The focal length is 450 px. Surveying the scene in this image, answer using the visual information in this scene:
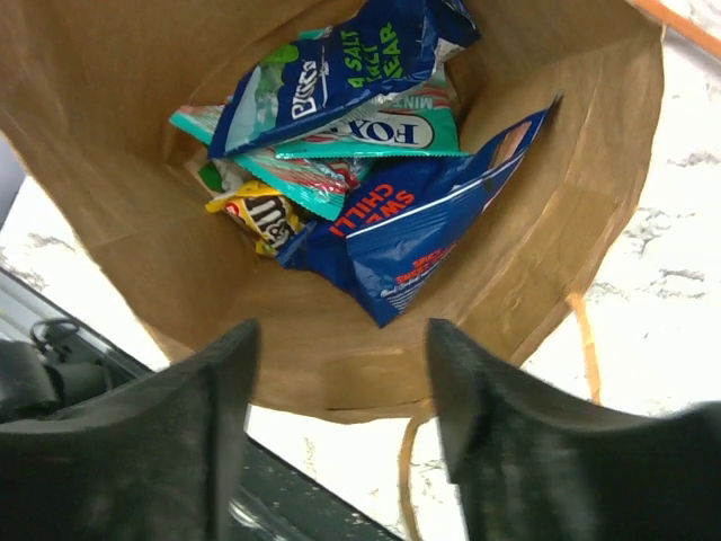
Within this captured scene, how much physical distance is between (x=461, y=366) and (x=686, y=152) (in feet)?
1.20

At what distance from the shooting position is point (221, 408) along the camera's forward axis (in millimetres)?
108

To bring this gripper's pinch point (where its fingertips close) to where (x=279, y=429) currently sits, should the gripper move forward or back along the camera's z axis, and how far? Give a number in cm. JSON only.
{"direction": "forward", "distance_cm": 27.8}

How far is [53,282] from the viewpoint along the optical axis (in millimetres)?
531

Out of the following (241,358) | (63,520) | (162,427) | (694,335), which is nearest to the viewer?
(63,520)

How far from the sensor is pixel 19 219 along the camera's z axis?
559 mm

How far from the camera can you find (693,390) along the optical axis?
0.34 meters

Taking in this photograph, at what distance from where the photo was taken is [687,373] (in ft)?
1.11

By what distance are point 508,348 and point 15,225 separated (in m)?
0.64

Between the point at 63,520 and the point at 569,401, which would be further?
the point at 569,401

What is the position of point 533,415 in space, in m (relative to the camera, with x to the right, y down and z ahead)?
(0.027, 0.022, 0.069)

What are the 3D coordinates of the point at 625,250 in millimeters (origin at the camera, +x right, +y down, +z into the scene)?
(216, -18, 361)

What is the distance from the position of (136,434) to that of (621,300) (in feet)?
1.25

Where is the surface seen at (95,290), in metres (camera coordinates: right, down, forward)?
(-0.312, 0.020, 0.512)

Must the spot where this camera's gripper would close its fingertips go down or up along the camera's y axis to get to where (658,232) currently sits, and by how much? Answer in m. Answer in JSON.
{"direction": "up", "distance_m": 0.050}

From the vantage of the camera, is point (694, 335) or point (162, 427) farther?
point (694, 335)

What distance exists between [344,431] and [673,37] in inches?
17.48

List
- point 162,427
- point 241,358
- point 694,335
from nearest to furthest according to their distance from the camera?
1. point 162,427
2. point 241,358
3. point 694,335

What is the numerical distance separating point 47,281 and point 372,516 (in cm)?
46.6

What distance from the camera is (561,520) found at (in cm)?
6.2

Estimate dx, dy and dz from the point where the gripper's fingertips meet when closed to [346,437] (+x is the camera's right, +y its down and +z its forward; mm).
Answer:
(-8, 134, 260)

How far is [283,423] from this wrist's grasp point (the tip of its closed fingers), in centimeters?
31.4

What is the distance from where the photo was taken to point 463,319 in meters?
0.18

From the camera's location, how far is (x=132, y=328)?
0.49 m

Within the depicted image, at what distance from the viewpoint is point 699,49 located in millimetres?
361

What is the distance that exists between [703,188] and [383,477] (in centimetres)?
35.9

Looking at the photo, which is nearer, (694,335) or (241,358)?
(241,358)
